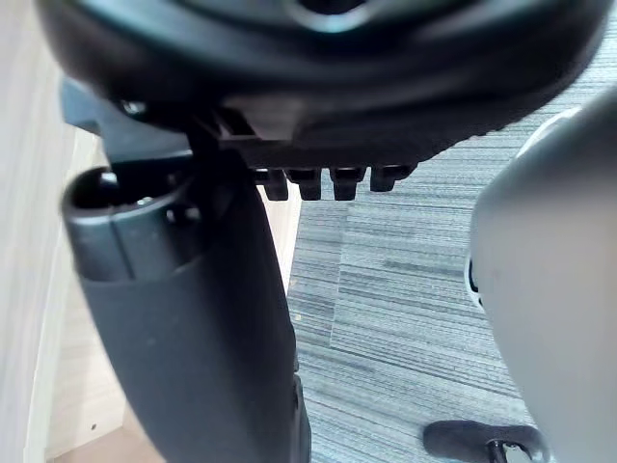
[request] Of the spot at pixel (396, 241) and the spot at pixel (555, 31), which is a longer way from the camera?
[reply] the spot at pixel (396, 241)
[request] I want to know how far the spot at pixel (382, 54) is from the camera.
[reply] 4.4cm
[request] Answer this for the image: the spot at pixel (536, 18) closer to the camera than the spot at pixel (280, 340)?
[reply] yes
